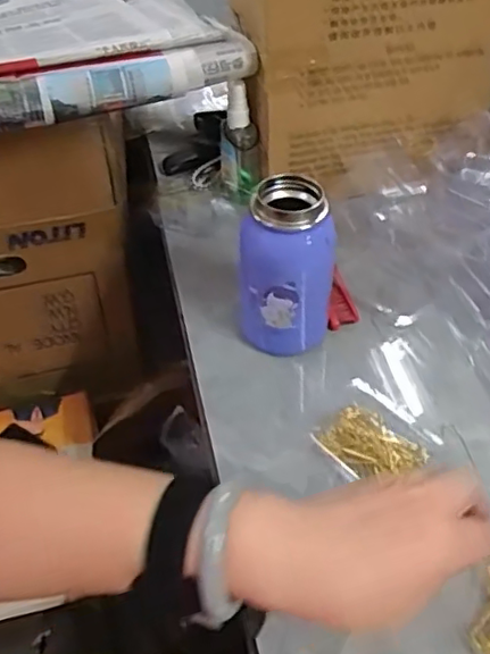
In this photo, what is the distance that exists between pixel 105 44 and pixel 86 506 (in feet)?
1.446

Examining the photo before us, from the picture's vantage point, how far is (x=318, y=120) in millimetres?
662

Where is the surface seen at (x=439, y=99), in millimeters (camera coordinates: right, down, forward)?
(212, -248, 681)

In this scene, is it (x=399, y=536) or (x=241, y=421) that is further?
(x=241, y=421)

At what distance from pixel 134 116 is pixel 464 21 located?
420 mm

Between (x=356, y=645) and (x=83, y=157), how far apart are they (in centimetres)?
54.0

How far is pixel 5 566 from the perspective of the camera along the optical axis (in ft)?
1.106

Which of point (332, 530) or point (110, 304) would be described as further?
point (110, 304)

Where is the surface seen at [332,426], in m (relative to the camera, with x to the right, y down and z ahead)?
(0.067, 0.073, 0.500)

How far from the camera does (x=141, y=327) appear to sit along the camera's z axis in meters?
0.876

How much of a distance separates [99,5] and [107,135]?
0.166 metres

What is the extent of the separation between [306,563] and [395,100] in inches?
20.08

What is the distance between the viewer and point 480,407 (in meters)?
0.517

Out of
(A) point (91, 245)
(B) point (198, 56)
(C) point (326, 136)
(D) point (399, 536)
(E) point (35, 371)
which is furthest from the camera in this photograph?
(E) point (35, 371)

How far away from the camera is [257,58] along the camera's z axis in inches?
24.76

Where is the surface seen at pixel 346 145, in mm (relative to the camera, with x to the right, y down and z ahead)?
(110, -198, 693)

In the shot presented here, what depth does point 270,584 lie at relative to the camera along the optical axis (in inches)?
12.91

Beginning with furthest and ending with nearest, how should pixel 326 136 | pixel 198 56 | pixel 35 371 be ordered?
pixel 35 371 → pixel 326 136 → pixel 198 56

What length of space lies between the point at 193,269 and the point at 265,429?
0.225 m

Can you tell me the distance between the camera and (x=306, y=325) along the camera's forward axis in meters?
0.536

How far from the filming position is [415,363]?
1.766ft

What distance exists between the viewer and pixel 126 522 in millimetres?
332
